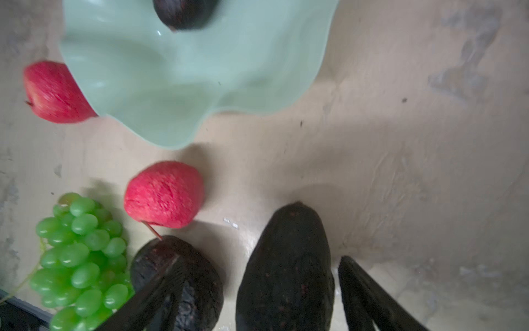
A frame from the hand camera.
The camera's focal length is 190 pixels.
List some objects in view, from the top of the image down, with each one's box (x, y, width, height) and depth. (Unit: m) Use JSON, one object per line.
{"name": "light green bowl", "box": [61, 0, 278, 149], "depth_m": 0.156}
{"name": "red apple", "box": [24, 61, 73, 62], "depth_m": 0.174}
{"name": "red apple", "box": [124, 161, 80, 67], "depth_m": 0.132}
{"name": "green grape bunch", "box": [30, 192, 104, 139], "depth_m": 0.161}

